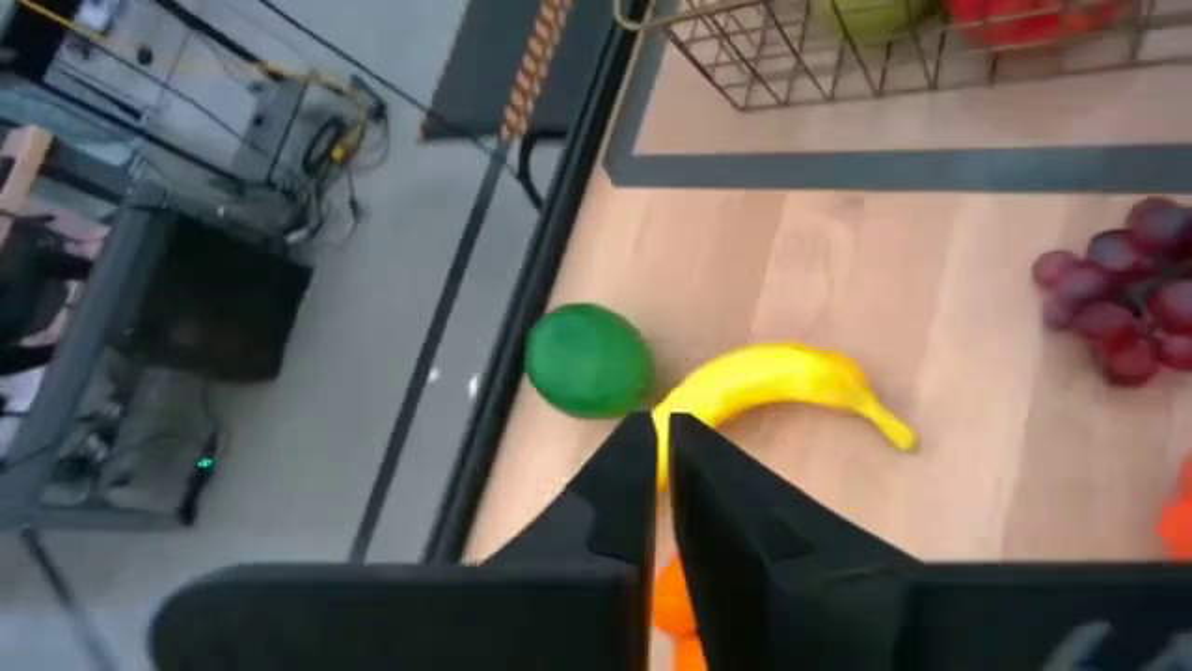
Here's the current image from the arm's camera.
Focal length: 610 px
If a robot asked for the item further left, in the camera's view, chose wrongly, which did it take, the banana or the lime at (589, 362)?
the banana
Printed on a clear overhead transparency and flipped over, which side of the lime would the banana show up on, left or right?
left
